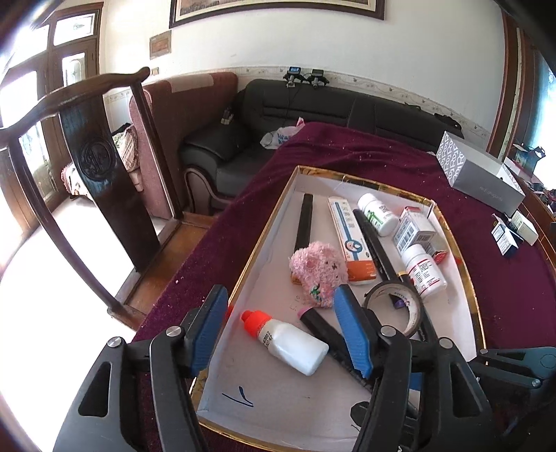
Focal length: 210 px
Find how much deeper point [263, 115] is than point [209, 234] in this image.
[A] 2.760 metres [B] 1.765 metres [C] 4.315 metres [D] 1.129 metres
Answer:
D
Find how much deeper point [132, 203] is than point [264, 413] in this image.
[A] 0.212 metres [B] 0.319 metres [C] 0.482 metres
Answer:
B
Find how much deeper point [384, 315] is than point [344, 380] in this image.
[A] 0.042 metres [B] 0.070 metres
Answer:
A
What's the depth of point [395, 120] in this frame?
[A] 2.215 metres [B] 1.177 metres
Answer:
B
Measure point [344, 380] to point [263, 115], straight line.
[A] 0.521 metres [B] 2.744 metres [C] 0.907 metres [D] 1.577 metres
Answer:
D
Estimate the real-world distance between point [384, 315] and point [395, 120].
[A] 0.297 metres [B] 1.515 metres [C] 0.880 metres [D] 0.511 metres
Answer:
B
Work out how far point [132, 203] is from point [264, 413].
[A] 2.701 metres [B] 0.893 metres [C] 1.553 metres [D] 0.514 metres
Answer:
D
